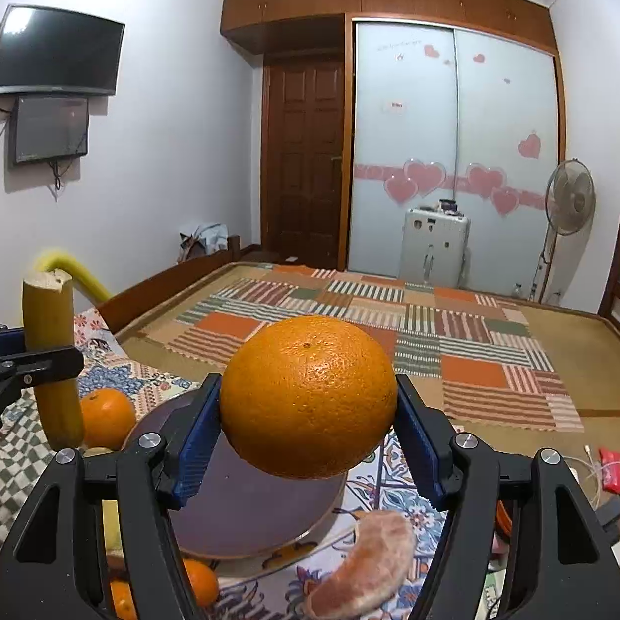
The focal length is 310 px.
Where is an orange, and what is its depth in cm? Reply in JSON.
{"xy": [309, 389], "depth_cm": 8.3}
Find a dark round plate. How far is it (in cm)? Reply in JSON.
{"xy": [243, 512], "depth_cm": 18.9}
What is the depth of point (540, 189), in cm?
149.1
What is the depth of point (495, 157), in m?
1.540
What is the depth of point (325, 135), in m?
2.384
